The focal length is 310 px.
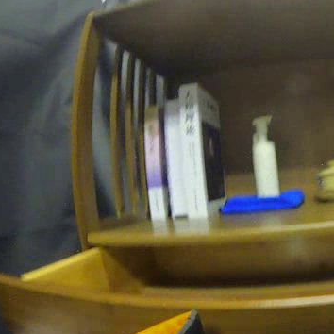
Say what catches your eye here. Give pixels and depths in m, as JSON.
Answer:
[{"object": "white bottle", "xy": [265, 159], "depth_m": 0.549}, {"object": "blue cloth", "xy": [262, 202], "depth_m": 0.503}, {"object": "drawer", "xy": [303, 310], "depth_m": 0.127}, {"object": "countertop", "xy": [294, 223], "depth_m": 0.325}]

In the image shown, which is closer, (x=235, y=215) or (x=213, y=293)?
(x=213, y=293)

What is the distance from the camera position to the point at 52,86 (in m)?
1.154

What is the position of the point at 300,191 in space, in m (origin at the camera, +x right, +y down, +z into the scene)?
(0.260, 0.056, 0.564)

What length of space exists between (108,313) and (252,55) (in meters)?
0.617

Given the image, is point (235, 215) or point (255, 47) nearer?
point (235, 215)

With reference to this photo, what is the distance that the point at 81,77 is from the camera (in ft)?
1.400

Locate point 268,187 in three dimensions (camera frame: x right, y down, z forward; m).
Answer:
(0.185, 0.043, 0.544)

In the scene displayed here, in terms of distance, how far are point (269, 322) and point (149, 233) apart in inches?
10.55

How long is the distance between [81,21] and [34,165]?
0.860m

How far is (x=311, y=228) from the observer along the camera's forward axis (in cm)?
28.8

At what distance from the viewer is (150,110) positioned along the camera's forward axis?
59.6 cm

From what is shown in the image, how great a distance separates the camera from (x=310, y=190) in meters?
0.608

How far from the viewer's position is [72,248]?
1.048m

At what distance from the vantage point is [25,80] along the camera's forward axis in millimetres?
1055

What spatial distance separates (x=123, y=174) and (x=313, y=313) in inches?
18.18

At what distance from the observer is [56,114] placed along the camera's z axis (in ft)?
3.718

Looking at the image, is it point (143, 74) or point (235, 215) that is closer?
point (235, 215)
